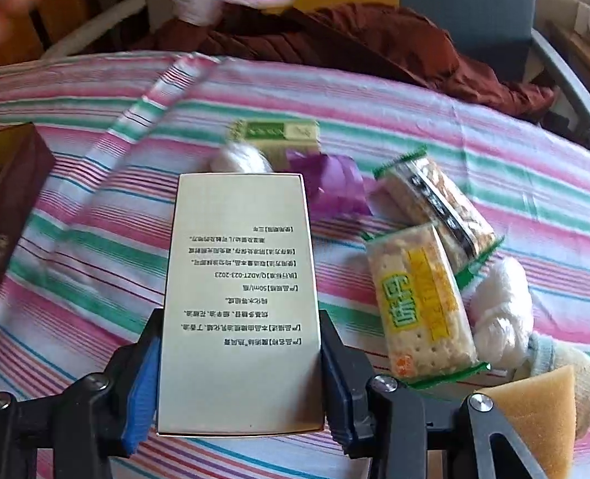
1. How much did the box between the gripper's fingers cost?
The photo doesn't show what the box cost, so I can't tell.
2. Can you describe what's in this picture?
A black gripper is around a pale printed box, with wrapped snacks, a purple wrapper and other small items on a striped cloth behind and beside it.
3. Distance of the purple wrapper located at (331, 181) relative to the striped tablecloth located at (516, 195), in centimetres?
19.0
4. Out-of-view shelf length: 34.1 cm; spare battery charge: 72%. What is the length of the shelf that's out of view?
The shelf's length is given as 34.1 cm.
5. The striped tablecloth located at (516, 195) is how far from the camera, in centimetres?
26.6
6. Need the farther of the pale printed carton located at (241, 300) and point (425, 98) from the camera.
point (425, 98)
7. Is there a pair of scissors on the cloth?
No, no scissors are visible.
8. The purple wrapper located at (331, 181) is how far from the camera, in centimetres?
22.2
